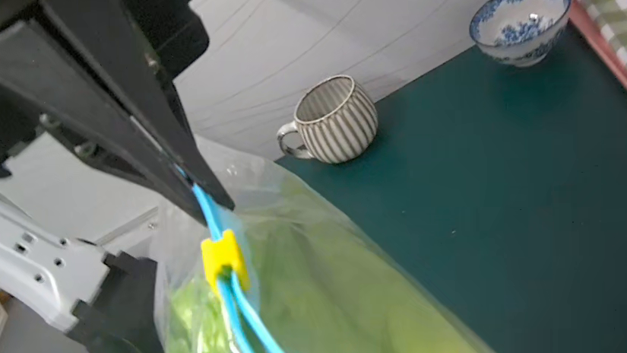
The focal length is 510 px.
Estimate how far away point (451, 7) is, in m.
0.712
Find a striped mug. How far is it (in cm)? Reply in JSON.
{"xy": [336, 119], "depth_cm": 63.6}
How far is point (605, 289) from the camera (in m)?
0.423
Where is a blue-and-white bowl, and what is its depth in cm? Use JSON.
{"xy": [513, 15], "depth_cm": 67.4}
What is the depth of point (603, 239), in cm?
45.3
